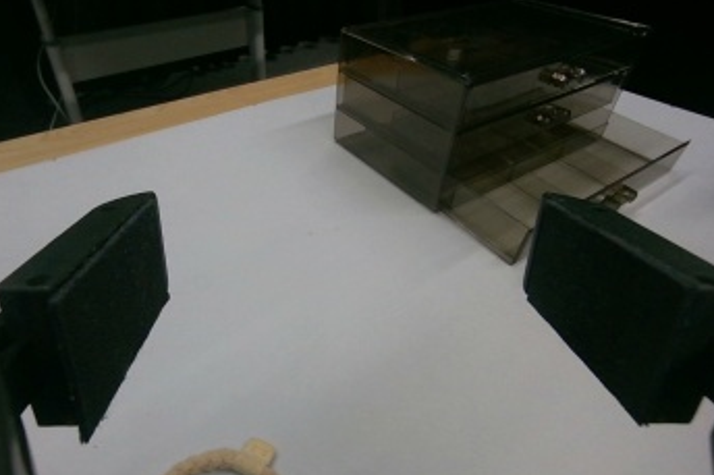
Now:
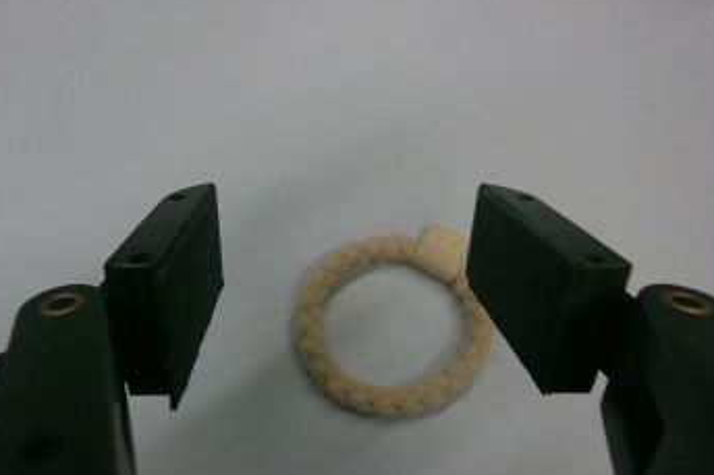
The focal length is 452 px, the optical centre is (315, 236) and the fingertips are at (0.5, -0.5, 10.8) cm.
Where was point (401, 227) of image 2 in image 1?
[227, 442]
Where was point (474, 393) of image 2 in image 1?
out of view
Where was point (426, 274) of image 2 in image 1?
out of view
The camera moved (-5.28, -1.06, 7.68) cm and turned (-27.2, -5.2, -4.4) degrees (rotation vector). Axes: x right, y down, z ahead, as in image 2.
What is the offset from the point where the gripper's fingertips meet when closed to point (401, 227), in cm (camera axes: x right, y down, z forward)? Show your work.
Same point in image 1: (227, 442)
Lens distortion: small
Corrected for the turn = (227, 442) rotated by (27.2, 5.2, 4.4) degrees = (269, 209)
Shift in x = 269 - 401 = -132 px
Pixels from centre = 269 - 315 = -46 px
Depth = (focal length * move right - pixels from centre * move ahead) / shift = (452 * (-5.28) - (-46) * 7.68) / (-132) = (-2386.56 - (-353.28)) / (-132) = -2033.28 / (-132) = 15.4 cm
Right of the camera = (x - centre x) * depth / focal length = (401 - 315) * 15.4 / 452 = 2.9 cm
Down from the camera = (y - centre y) * depth / focal length = (227 - 236) * 15.4 / 452 = -0.3 cm
From the fingertips = (right, down, depth) - fingertips = (2.9, -0.3, 15.4) - (0.5, -0.5, 10.8) = (2.4, 0.2, 4.6) cm
Between the fingers? no
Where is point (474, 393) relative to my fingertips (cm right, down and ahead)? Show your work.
Same point in image 1: out of view, so can't triangulate
Estimated depth: about 13.5 cm
Right of the camera = (x - centre x) * depth / focal length = (474 - 315) * 13.5 / 452 = 4.7 cm
Down from the camera = (y - centre y) * depth / focal length = (393 - 236) * 13.5 / 452 = 4.7 cm
From the fingertips = (right, down, depth) - fingertips = (4.7, 4.7, 13.5) - (0.5, -0.5, 10.8) = (4.2, 5.2, 2.7) cm
Between the fingers? no
